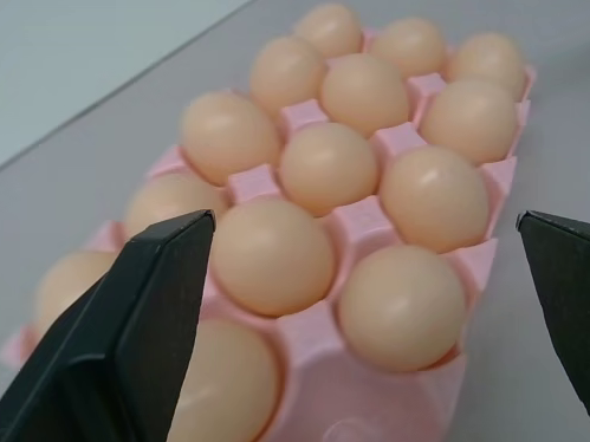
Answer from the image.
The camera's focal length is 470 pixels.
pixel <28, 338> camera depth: 6.1 inches.
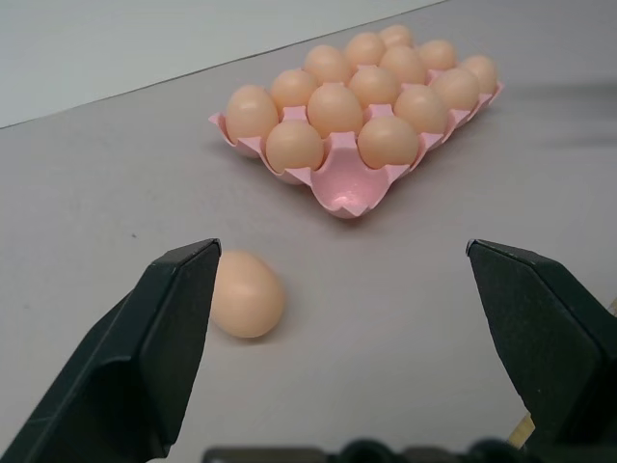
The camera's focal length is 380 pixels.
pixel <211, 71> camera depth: 14.3 inches.
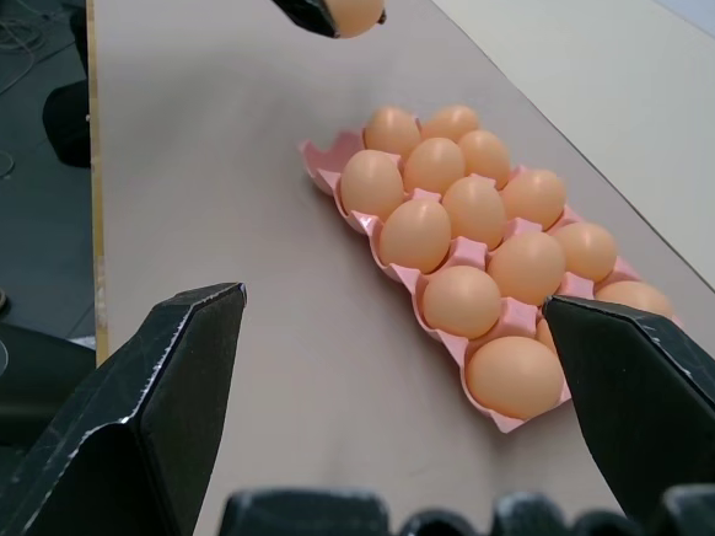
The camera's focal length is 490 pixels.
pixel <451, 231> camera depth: 11.3 inches.
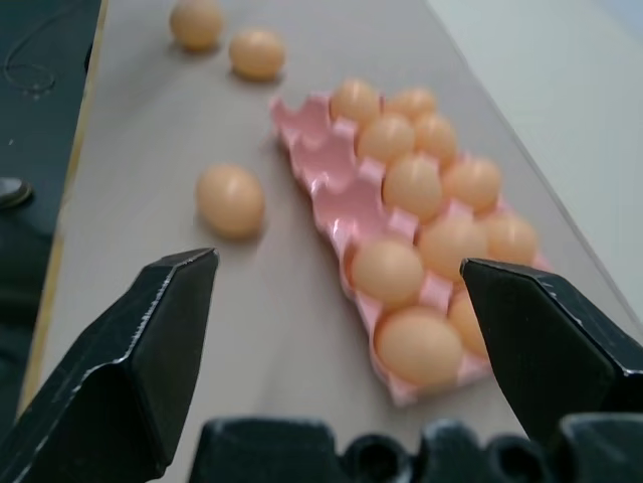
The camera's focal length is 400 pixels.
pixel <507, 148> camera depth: 14.6 inches.
